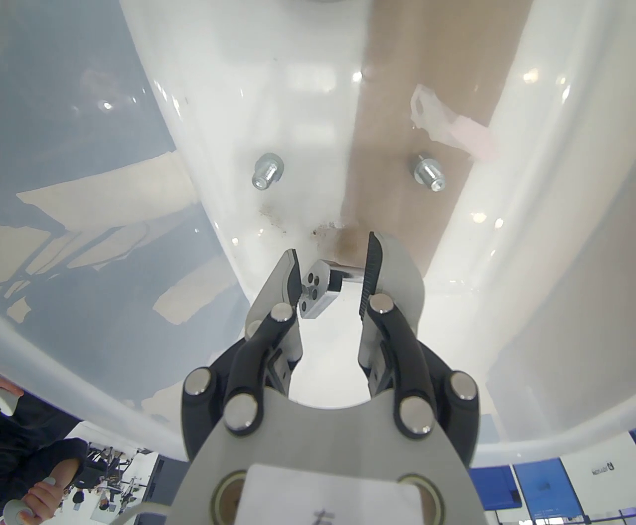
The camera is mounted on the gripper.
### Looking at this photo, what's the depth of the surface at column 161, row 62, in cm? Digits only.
8.4

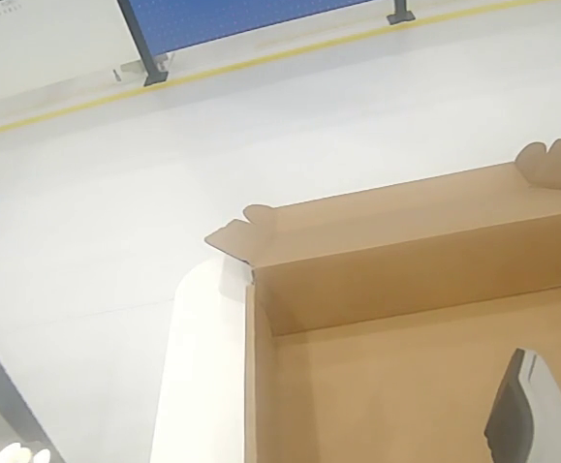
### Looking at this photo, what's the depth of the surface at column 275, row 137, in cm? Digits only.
231.2

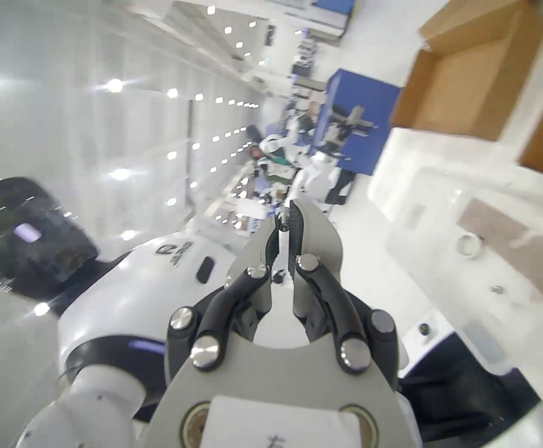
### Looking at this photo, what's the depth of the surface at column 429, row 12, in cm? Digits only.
181.3

